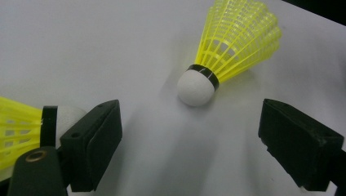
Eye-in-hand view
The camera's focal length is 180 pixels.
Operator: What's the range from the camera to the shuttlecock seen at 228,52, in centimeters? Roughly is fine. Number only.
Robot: 13
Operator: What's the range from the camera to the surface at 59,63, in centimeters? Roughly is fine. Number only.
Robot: 14
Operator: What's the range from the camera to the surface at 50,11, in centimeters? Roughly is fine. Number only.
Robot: 17
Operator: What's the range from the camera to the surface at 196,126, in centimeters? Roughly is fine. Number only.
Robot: 13
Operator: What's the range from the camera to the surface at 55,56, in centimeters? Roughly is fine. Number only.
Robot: 14
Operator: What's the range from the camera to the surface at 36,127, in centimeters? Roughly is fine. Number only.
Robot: 8
